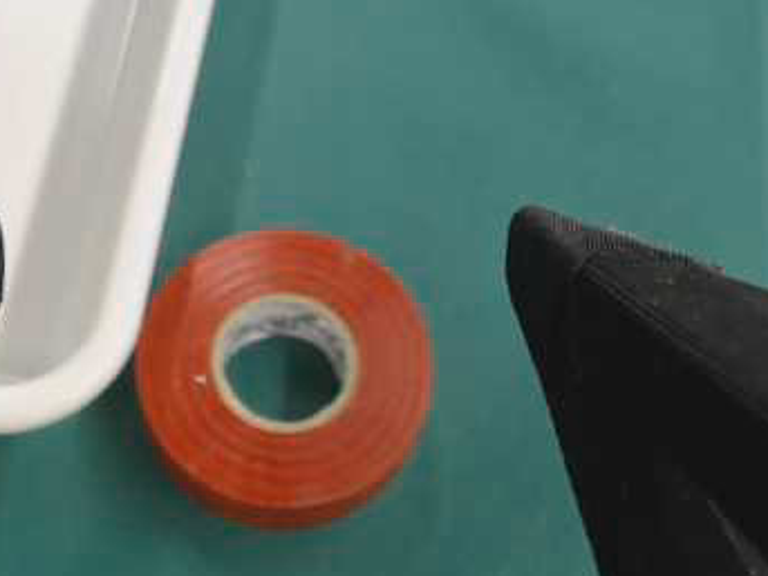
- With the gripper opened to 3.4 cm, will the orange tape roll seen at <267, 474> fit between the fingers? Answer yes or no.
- no
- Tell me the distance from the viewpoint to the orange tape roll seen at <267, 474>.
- 13.4 in.
